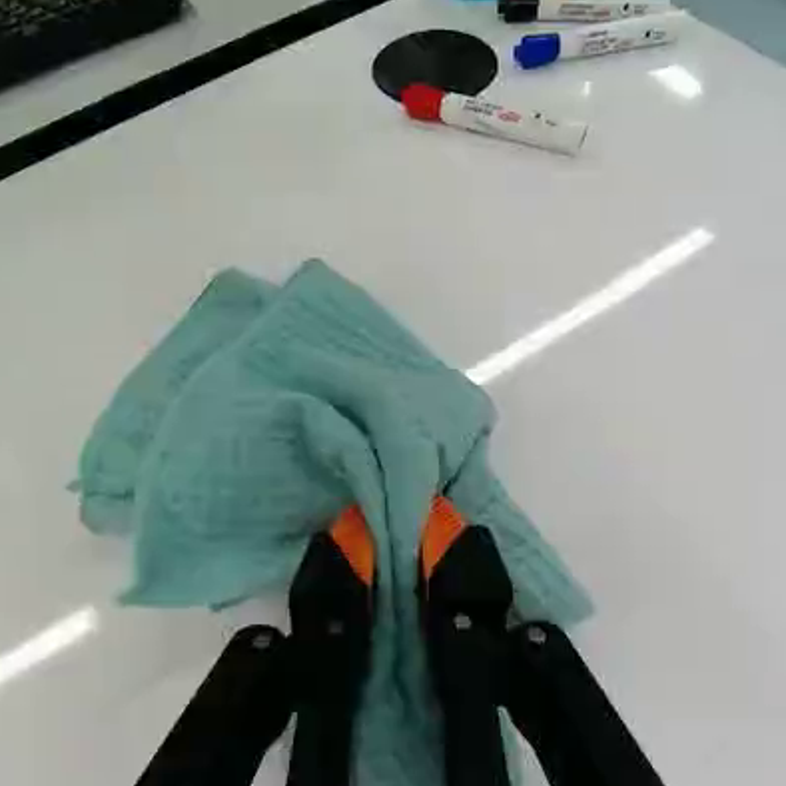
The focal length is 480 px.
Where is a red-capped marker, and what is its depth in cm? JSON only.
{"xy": [427, 102], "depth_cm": 30.8}
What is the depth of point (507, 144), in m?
0.304
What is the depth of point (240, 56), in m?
0.366
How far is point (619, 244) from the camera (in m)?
0.266
